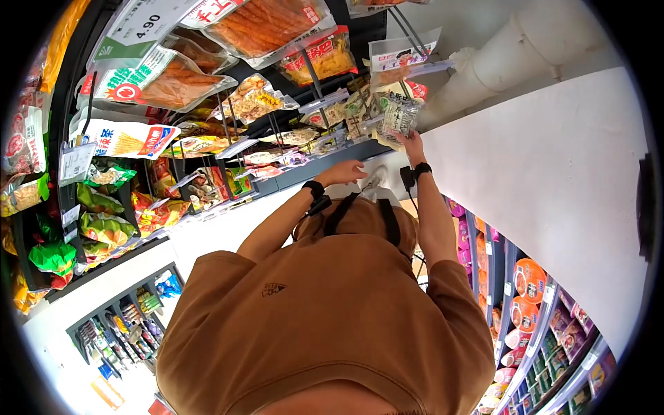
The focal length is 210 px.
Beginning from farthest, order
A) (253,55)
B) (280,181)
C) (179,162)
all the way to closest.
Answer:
1. (280,181)
2. (179,162)
3. (253,55)

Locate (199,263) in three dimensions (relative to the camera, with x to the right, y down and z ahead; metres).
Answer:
(-0.228, 0.101, 0.323)

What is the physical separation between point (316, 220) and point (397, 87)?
475 millimetres

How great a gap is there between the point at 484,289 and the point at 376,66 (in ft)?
3.965

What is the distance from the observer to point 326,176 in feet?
1.745

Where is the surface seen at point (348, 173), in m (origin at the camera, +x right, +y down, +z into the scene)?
(0.055, -0.090, 0.566)

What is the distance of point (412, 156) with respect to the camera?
0.585 meters

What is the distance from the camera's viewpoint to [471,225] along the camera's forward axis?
966 mm

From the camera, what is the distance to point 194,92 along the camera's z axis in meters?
0.271

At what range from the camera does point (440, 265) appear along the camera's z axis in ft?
1.052

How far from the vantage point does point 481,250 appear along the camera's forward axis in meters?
0.891

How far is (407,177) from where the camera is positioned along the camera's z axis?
57.4 centimetres

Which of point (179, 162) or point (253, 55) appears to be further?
point (179, 162)

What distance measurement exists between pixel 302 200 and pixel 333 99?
0.800 ft

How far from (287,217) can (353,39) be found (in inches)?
21.99

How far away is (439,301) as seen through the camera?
0.270 meters

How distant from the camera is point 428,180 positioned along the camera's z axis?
1.664 ft

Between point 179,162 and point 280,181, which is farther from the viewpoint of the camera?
point 280,181

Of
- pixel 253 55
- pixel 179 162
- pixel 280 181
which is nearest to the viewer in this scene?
pixel 253 55

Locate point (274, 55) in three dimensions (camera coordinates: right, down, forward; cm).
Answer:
(-8.6, -24.4, 27.5)

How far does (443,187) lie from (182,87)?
0.842 metres

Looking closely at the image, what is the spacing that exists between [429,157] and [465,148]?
1.070 ft
